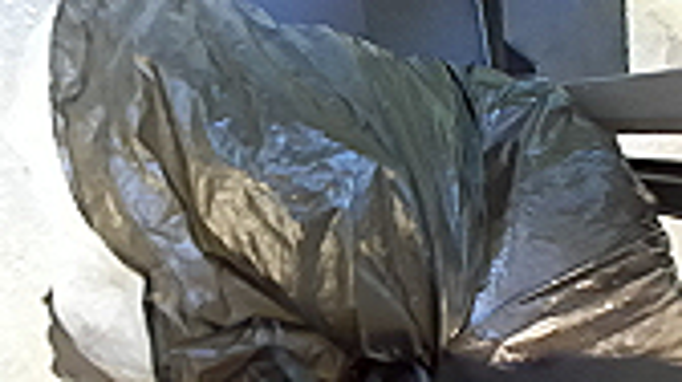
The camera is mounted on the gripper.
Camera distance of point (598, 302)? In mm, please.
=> 119 millimeters
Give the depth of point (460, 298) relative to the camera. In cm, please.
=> 11.7 centimeters
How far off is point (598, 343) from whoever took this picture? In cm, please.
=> 12.0 centimeters
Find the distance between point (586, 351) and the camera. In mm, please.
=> 120 millimeters
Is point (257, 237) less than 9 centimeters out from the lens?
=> no
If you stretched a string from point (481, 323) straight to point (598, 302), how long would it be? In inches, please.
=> 1.6 inches
